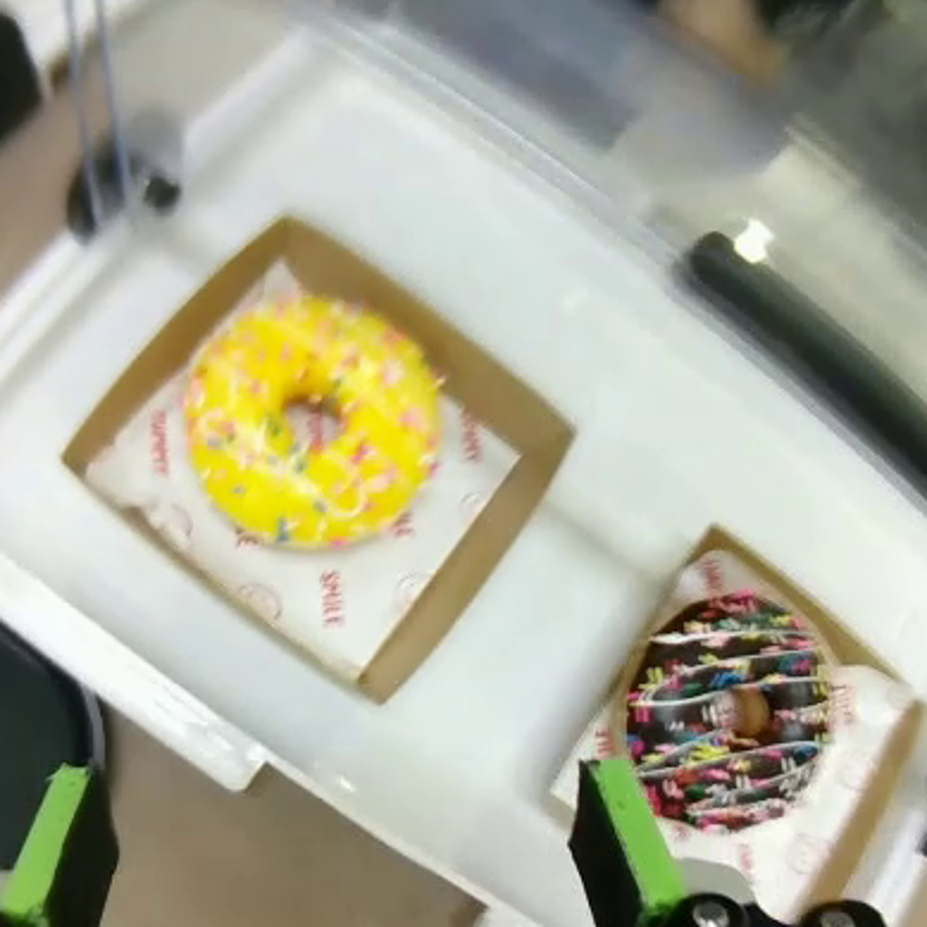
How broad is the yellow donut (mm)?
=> 89
